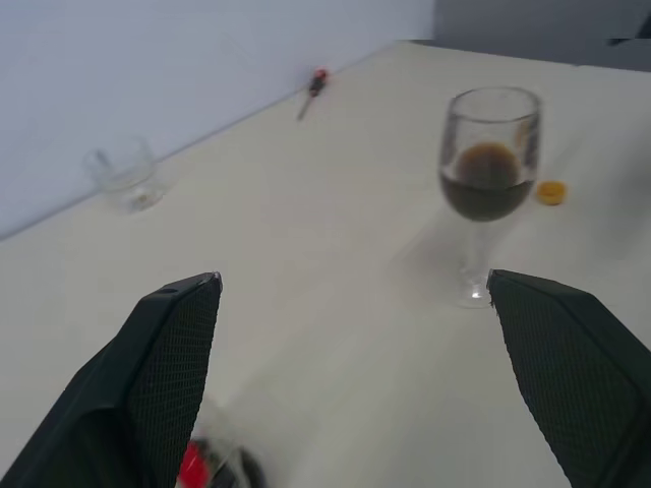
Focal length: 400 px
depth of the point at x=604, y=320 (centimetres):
7.0
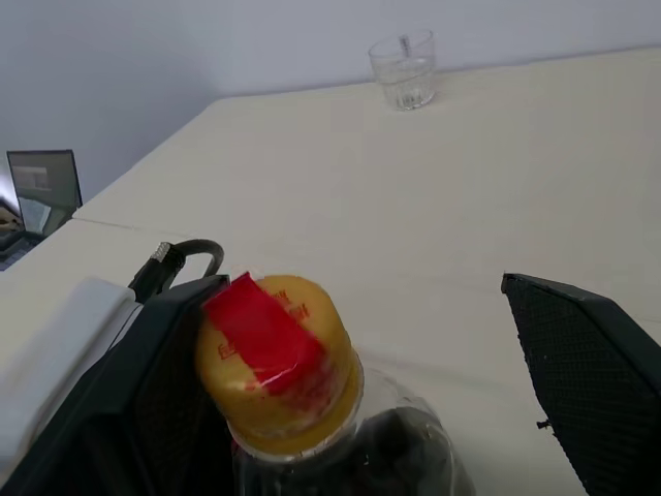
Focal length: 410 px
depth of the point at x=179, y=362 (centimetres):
6.9
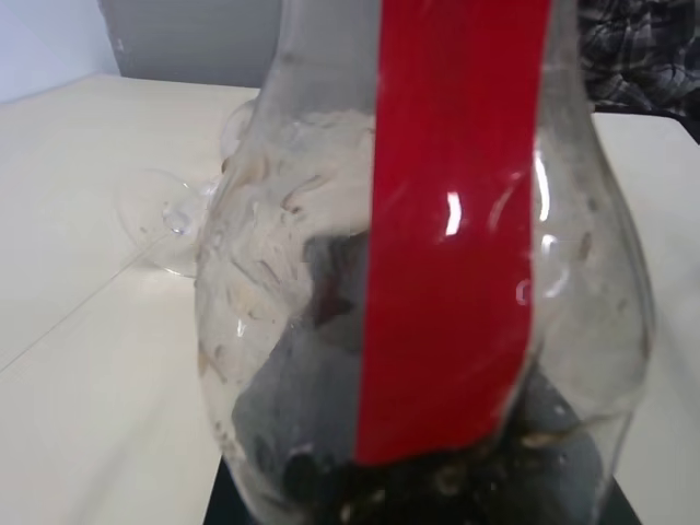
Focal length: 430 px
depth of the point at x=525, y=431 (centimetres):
6.6
